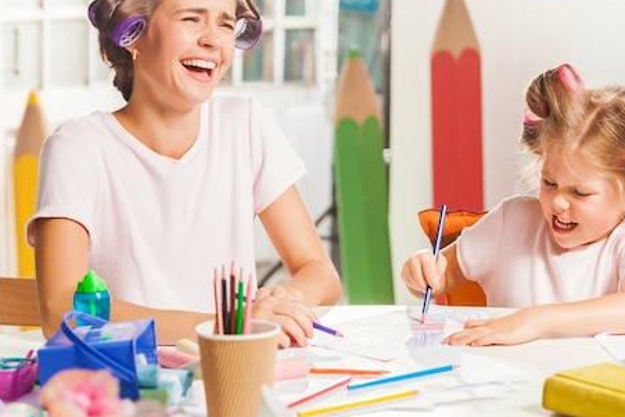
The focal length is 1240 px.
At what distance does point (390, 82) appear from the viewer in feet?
11.8

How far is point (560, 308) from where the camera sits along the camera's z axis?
5.39 ft

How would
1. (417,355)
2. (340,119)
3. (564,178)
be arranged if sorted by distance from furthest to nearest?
1. (340,119)
2. (564,178)
3. (417,355)

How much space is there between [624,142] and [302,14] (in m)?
2.01

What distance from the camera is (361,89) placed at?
11.5ft

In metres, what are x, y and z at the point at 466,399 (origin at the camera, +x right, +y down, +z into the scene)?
(0.16, 0.20, 1.32)

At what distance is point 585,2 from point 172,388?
8.32ft

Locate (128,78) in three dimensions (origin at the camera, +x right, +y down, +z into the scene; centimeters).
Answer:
(-30, -21, 205)

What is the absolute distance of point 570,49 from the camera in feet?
11.6

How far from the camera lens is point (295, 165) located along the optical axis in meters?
2.08

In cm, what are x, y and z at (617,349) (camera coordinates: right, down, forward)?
(38, 18, 153)

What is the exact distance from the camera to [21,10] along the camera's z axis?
3.24 m

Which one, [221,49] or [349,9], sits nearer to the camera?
[221,49]

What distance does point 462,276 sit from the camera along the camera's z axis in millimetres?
2039

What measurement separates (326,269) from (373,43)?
5.78ft

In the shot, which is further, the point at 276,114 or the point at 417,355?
the point at 276,114

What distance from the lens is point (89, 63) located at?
11.2 feet

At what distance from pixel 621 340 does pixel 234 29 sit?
814mm

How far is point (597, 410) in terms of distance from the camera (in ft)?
3.99

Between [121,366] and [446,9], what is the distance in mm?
2444

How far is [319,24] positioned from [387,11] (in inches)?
11.1

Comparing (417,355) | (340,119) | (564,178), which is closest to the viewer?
(417,355)
